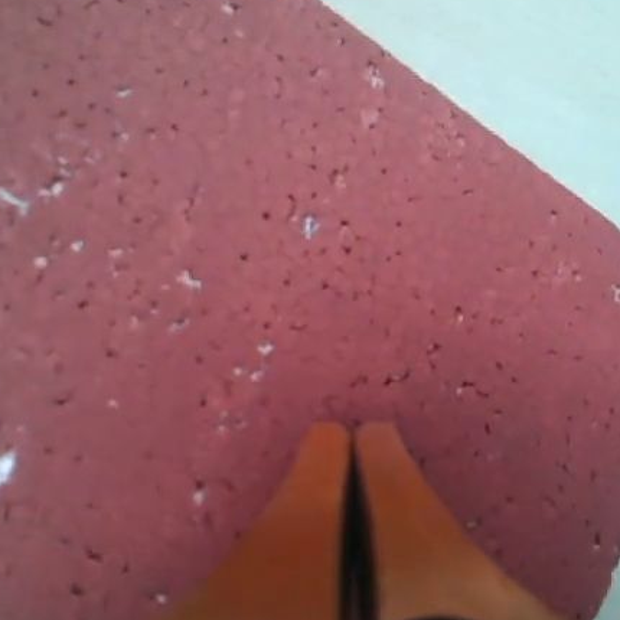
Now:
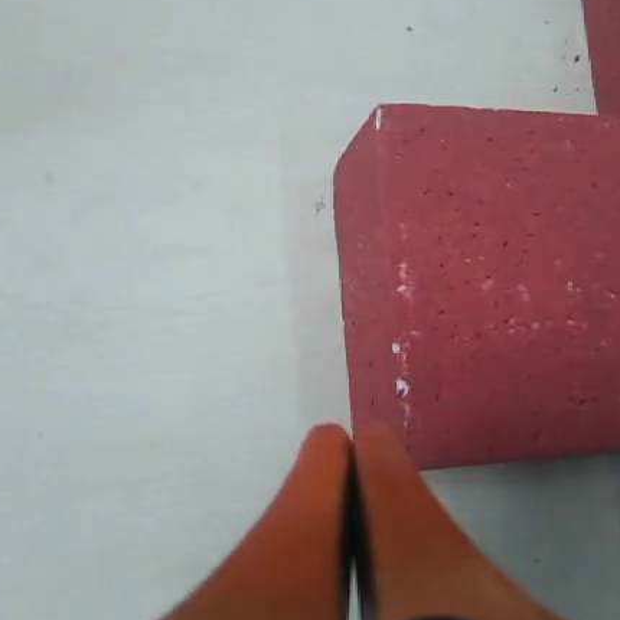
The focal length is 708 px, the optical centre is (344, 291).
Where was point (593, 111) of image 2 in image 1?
out of view
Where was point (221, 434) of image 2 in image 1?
hidden
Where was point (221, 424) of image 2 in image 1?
hidden
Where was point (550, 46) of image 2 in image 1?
out of view
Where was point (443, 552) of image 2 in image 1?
on the gripper
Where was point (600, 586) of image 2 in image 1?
out of view
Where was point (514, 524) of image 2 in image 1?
out of view
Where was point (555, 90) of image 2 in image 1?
out of view
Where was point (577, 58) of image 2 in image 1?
out of view
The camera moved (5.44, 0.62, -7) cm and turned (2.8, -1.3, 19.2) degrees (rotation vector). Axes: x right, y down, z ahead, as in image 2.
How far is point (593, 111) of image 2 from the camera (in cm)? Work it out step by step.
Same point in image 1: out of view, so can't triangulate
Estimated depth ≈ 32.6 cm
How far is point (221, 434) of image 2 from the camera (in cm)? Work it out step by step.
Same point in image 1: hidden, so can't triangulate
Estimated depth ≈ 24.1 cm
